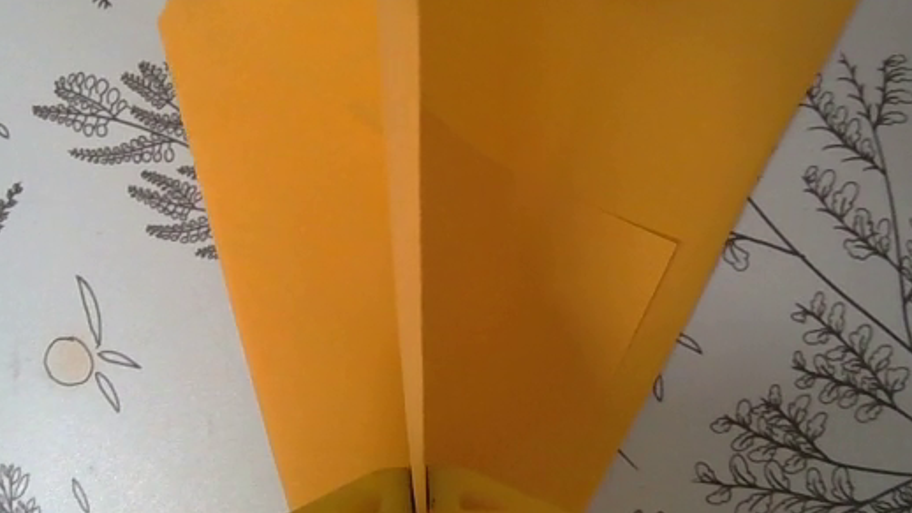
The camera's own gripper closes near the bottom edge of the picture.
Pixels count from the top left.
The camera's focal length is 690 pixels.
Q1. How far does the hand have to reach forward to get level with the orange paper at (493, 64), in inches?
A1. 1.5 in

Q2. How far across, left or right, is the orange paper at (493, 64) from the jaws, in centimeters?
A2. 1.2 cm to the right

